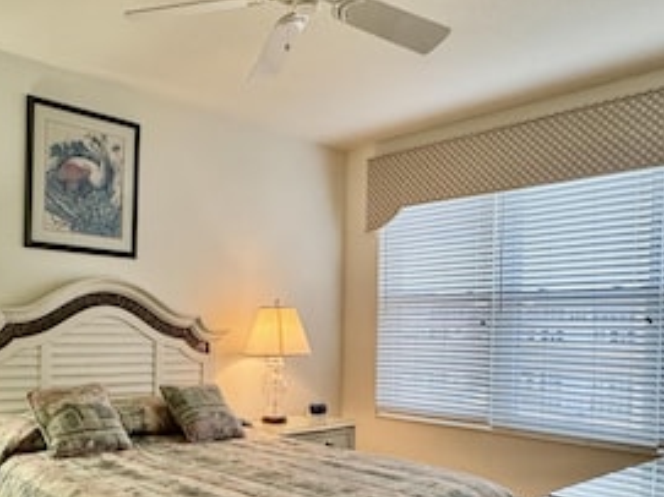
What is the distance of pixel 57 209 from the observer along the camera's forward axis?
3.41 m

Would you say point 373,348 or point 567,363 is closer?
point 567,363

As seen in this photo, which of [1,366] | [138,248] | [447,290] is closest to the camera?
[1,366]

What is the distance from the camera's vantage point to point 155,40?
320cm

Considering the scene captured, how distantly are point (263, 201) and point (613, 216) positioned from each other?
203cm

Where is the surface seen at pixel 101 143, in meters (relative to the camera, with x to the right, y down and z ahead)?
(-1.26, -0.55, 3.62)

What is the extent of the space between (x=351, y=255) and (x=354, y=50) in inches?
75.3

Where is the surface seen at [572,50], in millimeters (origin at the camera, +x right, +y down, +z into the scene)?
(1066, -876, 3475)

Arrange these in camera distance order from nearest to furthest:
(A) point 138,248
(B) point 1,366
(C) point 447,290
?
(B) point 1,366 → (A) point 138,248 → (C) point 447,290

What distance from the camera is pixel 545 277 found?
4.06 meters

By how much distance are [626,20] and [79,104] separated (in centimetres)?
258

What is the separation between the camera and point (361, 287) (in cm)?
493

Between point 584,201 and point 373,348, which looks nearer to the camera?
point 584,201

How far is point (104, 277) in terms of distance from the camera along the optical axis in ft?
11.5

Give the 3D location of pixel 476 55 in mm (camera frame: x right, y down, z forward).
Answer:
(645, -879, 3491)

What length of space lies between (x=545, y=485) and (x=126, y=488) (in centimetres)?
257

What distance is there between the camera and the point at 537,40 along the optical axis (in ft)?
11.0

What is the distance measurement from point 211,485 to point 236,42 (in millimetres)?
2029

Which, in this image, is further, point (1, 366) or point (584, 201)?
point (584, 201)

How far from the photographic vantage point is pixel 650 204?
3761mm

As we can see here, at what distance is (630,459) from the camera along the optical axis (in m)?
3.57

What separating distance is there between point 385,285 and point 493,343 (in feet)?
2.98

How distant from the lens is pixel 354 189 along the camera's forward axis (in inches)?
199
